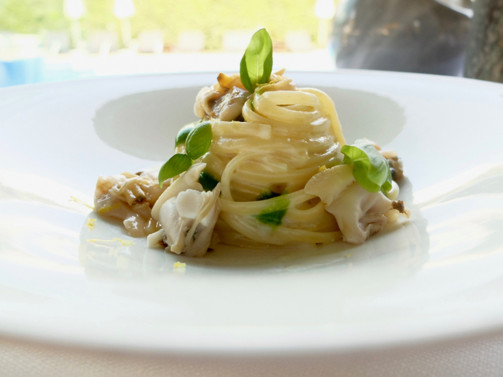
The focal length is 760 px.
the linguine pasta located at [259, 175] longest dimension: 116 millimetres.
physical length of the green basil garnish located at [257, 61]: 25 millimetres.
the green basil garnish located at [257, 61] width: 12 millimetres.
the small basil sprig located at [191, 148] long side: 30 millimetres.
